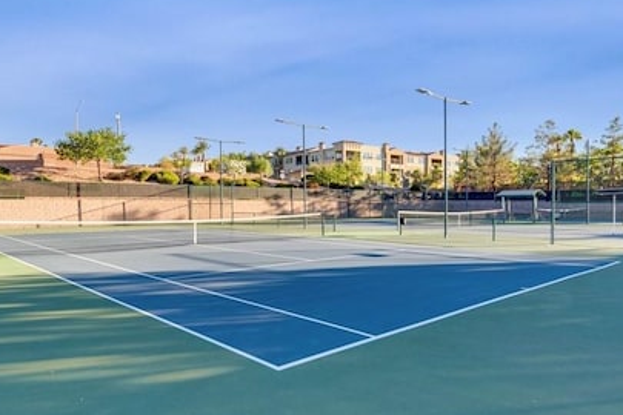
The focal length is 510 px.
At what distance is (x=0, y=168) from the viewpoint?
48385 millimetres

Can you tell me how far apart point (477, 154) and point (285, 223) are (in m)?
34.7

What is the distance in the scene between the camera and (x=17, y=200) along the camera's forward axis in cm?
3365

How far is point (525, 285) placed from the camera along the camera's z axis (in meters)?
9.50

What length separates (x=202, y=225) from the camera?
36.9 meters

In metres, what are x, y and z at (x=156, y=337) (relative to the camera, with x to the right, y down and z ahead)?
(-1.85, 1.55, 6.07)

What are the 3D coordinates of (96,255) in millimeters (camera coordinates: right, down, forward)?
(-6758, 1524, 16020)

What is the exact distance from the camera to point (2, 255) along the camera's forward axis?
16126mm

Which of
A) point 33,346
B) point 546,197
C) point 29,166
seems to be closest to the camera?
point 33,346

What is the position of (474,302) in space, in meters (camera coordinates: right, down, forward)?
(2.57, 1.49, 7.93)

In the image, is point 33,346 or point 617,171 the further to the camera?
point 617,171

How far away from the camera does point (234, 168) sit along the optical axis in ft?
203

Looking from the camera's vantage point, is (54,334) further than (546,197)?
No

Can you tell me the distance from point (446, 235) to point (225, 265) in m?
12.9

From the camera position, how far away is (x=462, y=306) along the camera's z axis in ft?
24.9

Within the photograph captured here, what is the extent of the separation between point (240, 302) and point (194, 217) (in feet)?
108

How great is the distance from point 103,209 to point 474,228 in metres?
26.0

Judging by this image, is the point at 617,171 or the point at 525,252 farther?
the point at 617,171

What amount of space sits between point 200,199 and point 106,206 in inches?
279

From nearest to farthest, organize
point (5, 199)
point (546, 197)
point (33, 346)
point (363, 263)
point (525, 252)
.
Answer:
point (33, 346) → point (363, 263) → point (525, 252) → point (5, 199) → point (546, 197)

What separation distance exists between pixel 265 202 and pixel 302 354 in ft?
131

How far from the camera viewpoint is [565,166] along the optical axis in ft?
147

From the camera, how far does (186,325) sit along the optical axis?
666cm
